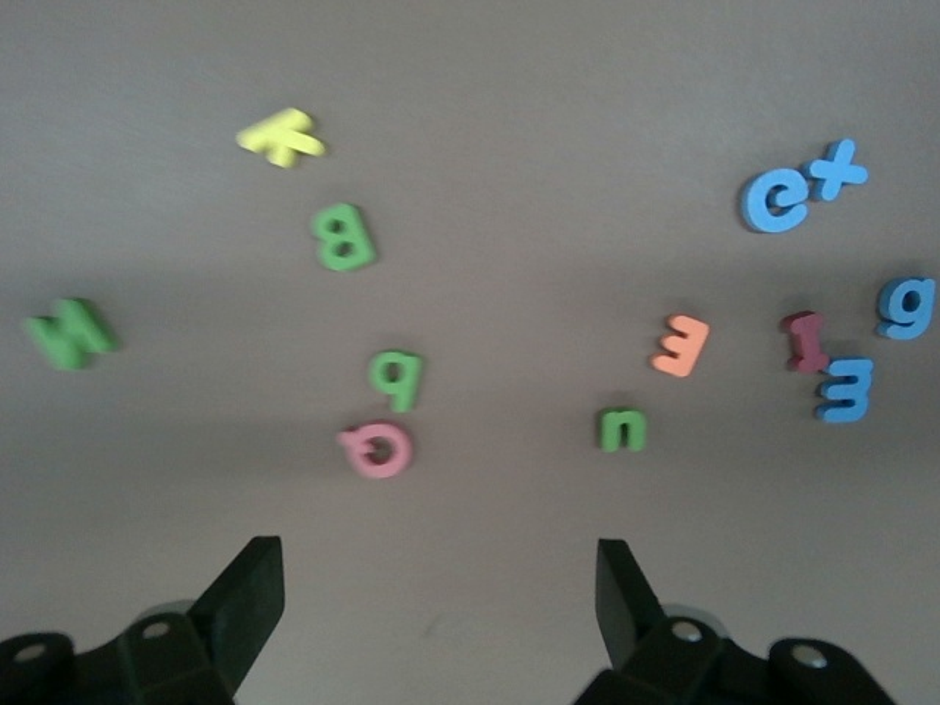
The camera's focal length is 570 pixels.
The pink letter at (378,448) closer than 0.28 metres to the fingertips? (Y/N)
Y
